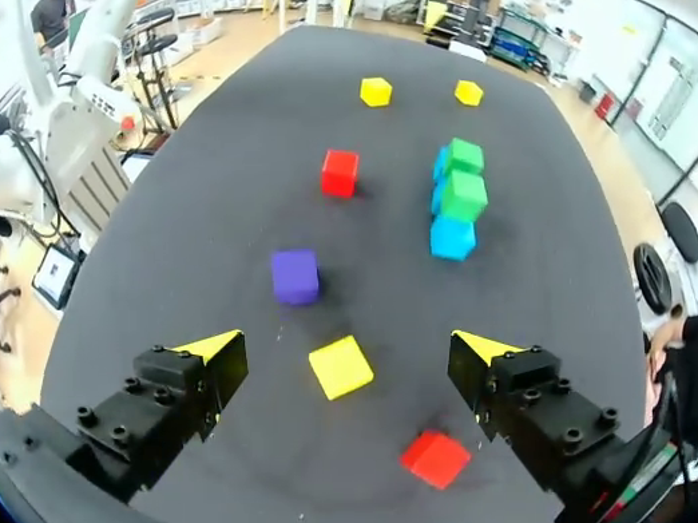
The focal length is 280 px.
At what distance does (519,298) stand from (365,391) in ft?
0.53

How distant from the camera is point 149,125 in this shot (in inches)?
54.63

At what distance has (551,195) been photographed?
0.983 ft

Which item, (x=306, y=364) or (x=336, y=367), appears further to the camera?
(x=306, y=364)

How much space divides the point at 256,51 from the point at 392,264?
9.000ft

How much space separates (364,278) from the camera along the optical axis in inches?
8.84

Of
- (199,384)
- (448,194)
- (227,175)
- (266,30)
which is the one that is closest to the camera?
(199,384)

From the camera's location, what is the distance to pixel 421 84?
15.40 inches

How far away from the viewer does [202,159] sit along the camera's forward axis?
27.0cm

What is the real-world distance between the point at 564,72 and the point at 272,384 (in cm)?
489.1

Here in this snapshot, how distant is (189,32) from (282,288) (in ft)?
10.88

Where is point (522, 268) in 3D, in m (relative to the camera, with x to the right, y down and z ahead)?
(0.170, 0.010, 0.243)

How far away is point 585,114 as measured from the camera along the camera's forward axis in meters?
2.26

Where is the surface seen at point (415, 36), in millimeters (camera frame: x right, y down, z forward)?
(756, -2593, 2450)

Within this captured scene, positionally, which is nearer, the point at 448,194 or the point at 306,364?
the point at 306,364

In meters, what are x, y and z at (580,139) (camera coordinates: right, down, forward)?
(2.281, -1.139, 1.878)

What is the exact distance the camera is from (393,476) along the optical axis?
0.507 feet

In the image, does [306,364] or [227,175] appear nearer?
[306,364]

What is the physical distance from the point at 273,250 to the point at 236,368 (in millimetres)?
143

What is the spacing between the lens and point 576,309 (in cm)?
22.4

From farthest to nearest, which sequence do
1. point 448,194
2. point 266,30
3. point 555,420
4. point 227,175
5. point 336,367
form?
point 266,30 → point 227,175 → point 448,194 → point 336,367 → point 555,420

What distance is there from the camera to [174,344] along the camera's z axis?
183 mm
